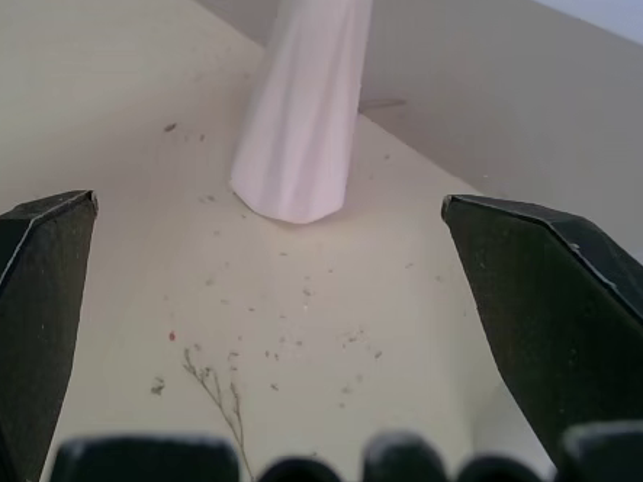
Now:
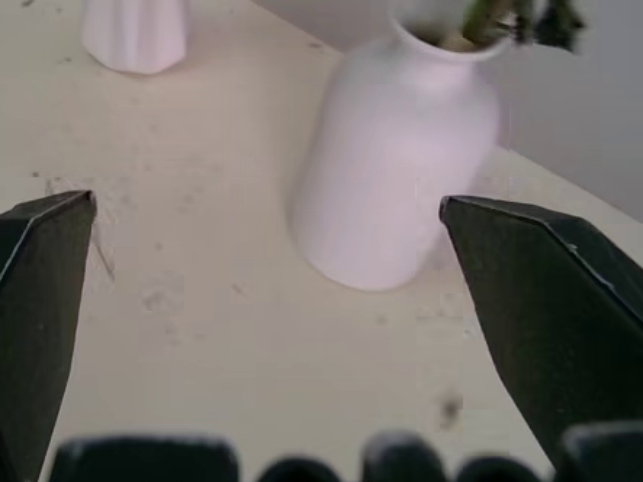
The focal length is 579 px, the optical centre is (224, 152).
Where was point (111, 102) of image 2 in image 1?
[258, 251]
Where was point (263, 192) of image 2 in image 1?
[440, 393]
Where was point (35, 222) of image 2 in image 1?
on the gripper
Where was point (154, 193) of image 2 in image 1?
[310, 378]
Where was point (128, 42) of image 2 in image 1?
[285, 187]
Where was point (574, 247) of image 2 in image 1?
on the gripper
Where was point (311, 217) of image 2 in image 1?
hidden
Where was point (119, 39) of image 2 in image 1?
[275, 183]
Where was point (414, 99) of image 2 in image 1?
out of view
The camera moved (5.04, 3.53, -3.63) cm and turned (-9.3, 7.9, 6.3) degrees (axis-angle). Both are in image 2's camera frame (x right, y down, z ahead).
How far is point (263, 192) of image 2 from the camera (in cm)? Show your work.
Match in image 1: (440, 393)
Lens distortion: small
With the camera's turn undone = (440, 393) rotated by (9.3, -7.9, -6.3) degrees = (363, 263)
Disparity in x = 363 - 263 = 100 px
Pixels from centre = 363 - 224 = 139 px
Depth = (focal length · move right - pixels from centre · move ahead) / disparity = (579 · 5.04 - 139 · (-3.63)) / 100 = (2918.16 - (-504.57)) / 100 = 3422.73 / 100 = 34.2 cm
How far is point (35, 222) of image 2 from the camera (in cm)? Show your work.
Match in image 1: it moves with the camera, so can't triangulate
Depth ≈ 7.8 cm
